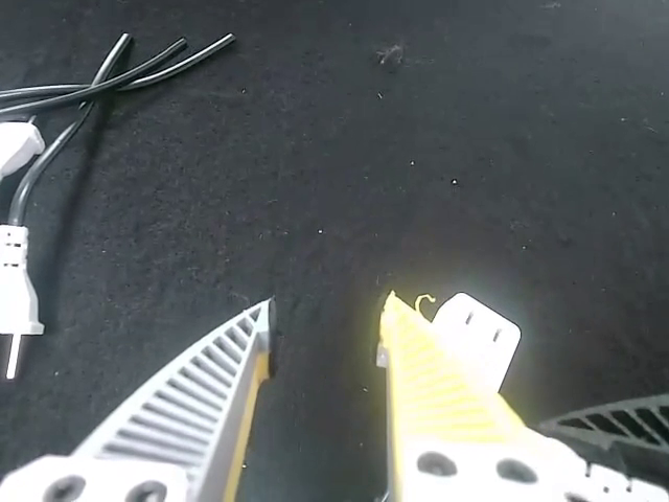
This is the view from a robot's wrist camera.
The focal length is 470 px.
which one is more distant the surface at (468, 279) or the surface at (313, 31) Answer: The surface at (313, 31)
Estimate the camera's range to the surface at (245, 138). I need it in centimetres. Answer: 22.8 cm
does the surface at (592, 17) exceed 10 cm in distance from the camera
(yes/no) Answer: Yes
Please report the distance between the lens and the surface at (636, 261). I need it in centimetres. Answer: 23.1 cm
